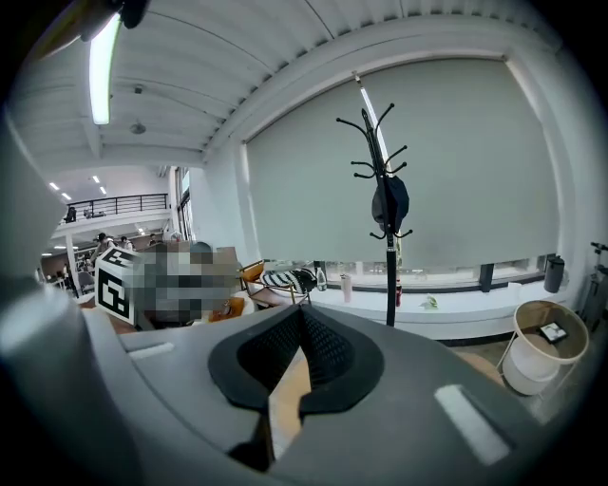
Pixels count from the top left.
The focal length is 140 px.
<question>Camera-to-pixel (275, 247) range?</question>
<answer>1.88 m</answer>
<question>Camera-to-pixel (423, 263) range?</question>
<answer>0.97 m</answer>
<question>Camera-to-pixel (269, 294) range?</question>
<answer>1.58 m</answer>
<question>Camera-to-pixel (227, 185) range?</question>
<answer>1.97 m</answer>
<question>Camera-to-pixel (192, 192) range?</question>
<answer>2.94 m</answer>
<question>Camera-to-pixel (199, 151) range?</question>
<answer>2.24 m</answer>
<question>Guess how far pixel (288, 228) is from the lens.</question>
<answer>1.70 m</answer>
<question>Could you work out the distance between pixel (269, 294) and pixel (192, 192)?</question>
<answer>3.23 m</answer>
